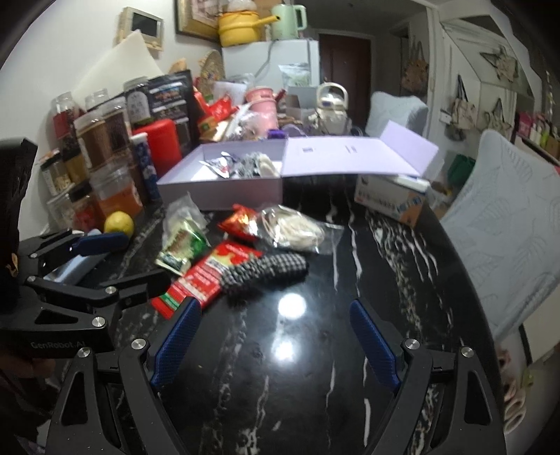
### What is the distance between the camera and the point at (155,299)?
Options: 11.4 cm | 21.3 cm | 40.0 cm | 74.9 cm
21.3 cm

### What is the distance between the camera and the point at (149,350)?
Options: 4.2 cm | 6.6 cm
6.6 cm

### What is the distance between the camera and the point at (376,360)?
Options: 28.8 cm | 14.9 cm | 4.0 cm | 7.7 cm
7.7 cm

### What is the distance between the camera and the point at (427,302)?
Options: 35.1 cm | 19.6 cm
19.6 cm

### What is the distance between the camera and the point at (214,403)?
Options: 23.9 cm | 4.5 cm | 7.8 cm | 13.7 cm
13.7 cm

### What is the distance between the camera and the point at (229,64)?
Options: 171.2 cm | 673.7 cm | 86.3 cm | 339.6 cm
86.3 cm

